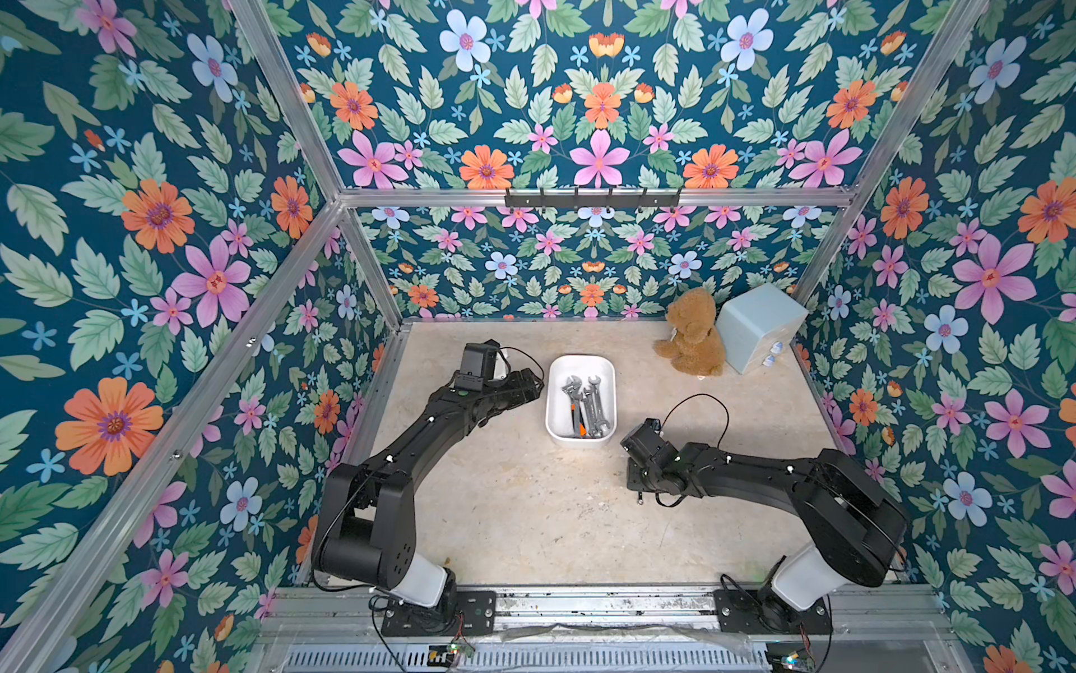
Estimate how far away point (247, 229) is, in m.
0.719
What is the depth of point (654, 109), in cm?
82.2
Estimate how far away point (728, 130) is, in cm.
85.5
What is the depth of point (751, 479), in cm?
54.7
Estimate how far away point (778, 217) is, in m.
1.012
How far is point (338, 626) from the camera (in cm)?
74.2
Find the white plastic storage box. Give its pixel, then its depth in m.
(558, 402), 1.043 m
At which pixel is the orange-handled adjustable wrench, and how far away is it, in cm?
(572, 386), 106.1 cm
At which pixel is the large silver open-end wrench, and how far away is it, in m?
(601, 425), 0.986 m
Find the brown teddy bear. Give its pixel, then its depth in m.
(695, 346), 1.037 m
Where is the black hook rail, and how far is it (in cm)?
(574, 200), 94.0 cm
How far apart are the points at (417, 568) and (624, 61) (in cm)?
91.0
